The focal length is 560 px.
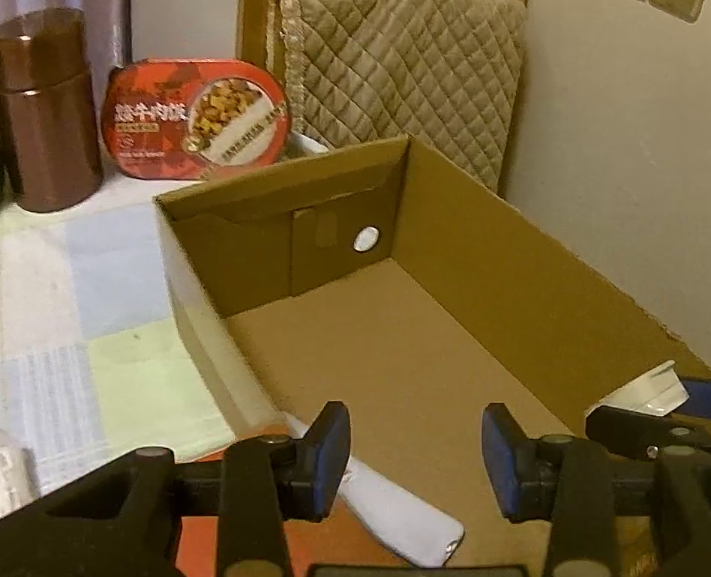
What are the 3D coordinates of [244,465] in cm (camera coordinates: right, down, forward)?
(-2.0, 3.1, 9.4)

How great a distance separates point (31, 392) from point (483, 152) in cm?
74.1

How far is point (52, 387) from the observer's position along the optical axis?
0.378 meters

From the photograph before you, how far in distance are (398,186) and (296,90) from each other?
10.44 inches

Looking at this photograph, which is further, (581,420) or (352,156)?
(352,156)

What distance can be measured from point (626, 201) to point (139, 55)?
3.676ft

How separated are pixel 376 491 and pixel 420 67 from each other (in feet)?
1.960

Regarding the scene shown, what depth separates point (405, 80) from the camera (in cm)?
73.2

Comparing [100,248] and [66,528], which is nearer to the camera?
[66,528]

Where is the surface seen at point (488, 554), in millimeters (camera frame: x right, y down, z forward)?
(81, 169, 320)

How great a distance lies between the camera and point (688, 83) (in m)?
0.646

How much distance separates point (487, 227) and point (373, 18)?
0.405m

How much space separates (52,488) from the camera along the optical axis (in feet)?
1.042

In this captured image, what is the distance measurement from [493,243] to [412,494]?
0.616 ft

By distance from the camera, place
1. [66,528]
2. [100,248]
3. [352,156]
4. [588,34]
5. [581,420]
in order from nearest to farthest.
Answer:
[66,528] < [581,420] < [352,156] < [100,248] < [588,34]

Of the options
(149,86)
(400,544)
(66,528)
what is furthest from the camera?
(149,86)

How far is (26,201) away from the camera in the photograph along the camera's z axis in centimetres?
52.0

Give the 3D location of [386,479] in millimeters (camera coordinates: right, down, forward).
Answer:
(18, 120, 338)

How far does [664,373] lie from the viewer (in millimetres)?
217

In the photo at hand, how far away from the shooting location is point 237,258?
41.1cm

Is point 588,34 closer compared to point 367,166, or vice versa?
point 367,166

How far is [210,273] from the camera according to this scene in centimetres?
40.7

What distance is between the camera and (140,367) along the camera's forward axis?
404 millimetres
